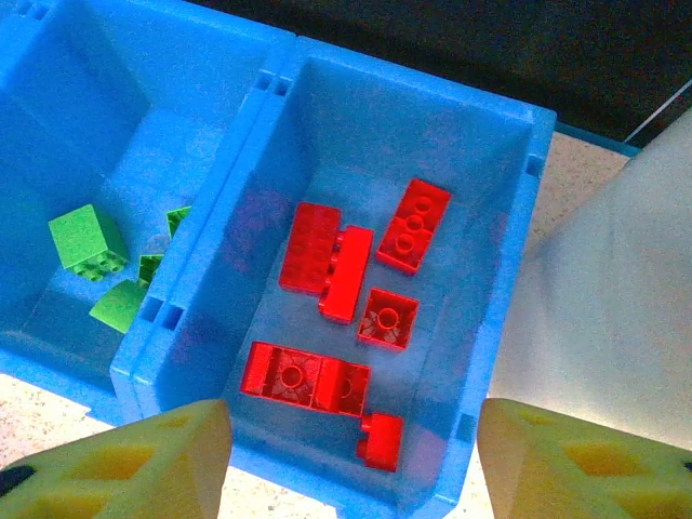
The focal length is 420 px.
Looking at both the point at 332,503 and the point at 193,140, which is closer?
the point at 332,503

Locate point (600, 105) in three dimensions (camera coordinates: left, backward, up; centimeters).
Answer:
(-20.6, -34.1, 12.9)

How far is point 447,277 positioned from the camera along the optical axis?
12.29 inches

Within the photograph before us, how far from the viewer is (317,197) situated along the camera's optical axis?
33.1 cm

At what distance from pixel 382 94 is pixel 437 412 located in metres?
0.180

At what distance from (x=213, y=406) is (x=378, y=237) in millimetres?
246

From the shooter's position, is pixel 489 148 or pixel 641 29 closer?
pixel 489 148

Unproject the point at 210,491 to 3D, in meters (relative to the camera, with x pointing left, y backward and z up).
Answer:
(0.027, -0.082, -0.044)

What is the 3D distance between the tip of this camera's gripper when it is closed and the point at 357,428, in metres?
0.205

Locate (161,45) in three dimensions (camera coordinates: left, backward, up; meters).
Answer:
(0.122, -0.274, 0.143)

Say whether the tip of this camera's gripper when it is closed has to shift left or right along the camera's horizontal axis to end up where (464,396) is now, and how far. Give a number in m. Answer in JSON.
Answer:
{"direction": "right", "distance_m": 0.051}

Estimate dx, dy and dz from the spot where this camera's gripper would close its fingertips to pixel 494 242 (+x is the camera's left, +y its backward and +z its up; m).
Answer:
(-0.076, -0.131, 0.046)

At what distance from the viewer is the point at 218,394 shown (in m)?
0.284

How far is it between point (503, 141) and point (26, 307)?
0.339 meters

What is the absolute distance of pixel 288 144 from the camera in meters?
0.256

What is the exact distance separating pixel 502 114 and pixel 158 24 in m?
0.212

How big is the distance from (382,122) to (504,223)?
0.105 metres

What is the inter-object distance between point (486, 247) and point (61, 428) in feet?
0.996

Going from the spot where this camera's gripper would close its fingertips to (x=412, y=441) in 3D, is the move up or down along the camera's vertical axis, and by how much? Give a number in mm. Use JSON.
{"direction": "down", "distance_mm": 69}

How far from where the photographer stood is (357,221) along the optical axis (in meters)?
0.325

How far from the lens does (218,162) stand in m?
0.219

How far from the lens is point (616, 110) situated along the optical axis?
0.339m

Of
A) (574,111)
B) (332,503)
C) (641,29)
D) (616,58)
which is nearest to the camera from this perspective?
(332,503)

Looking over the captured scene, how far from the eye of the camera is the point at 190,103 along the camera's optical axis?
0.327 metres

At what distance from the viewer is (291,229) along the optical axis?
0.312 metres

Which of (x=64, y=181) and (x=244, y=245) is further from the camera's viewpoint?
(x=64, y=181)

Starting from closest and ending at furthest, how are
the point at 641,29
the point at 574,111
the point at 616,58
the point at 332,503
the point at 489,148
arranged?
the point at 332,503 → the point at 489,148 → the point at 641,29 → the point at 616,58 → the point at 574,111
